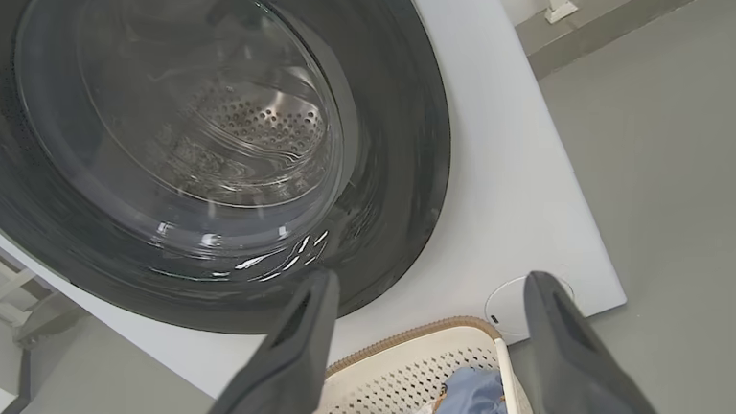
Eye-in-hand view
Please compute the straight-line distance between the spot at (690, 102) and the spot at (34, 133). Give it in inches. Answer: 36.0 in.
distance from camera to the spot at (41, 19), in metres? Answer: 0.409 m.
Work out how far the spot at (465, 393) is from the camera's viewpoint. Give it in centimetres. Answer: 50.9 cm.
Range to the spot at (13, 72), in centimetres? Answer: 43.1 cm.
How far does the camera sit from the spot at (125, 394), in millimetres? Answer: 1130 mm.
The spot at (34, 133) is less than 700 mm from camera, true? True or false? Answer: True.
